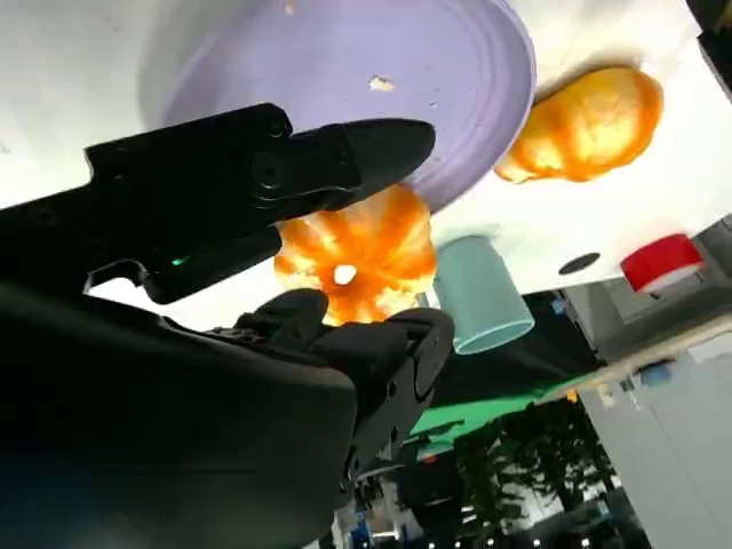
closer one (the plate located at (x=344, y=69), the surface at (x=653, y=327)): The plate located at (x=344, y=69).
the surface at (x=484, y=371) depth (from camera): 93.0 cm.
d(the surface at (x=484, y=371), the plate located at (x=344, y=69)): 81.3 cm.
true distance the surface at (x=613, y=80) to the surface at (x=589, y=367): 93.8 cm.
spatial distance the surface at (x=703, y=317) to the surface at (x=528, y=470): 280.2 cm.
